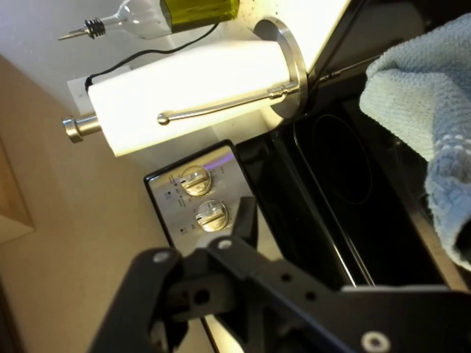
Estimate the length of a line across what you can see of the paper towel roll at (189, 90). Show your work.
True size: about 28.0 cm
Edge pixels: (99, 121), (284, 59)
Size in the image = sqrt((284 - 99)^2 + (121 - 59)^2) = 195 px
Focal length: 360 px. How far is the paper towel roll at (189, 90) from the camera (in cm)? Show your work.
Distance = focal length * true size / size in the image = 360 * 28.0 / 195 = 51.7 cm
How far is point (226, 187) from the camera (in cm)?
61.3
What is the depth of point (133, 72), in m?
0.514
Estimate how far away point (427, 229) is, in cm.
45.3
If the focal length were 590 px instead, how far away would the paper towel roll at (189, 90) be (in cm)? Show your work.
Distance = focal length * true size / size in the image = 590 * 28.0 / 195 = 84.7 cm
